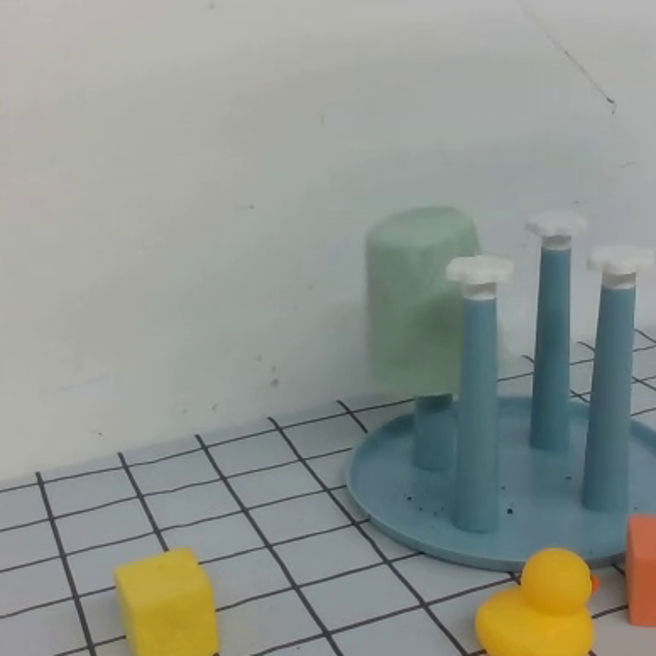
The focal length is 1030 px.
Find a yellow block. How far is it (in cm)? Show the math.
Location: (164, 592)
Opposite edges: (124, 623), (212, 597)
Span in pixels = sqrt((212 - 124)^2 + (623 - 597)^2) = 92 px
Actual span: about 3.7 cm
Depth = focal length * actual span / span in pixels = 1030 * 3.7 / 92 = 41.4 cm
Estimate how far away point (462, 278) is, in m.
0.47
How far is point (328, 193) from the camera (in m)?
0.62
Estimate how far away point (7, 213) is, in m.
0.54
